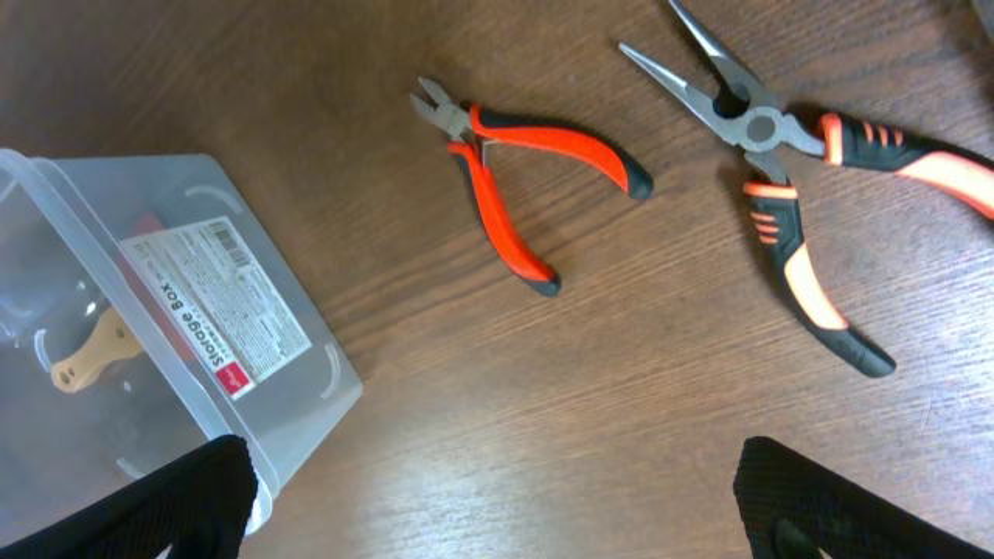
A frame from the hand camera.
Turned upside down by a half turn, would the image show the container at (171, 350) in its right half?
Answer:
Yes.
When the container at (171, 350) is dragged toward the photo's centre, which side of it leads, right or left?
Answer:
Right.
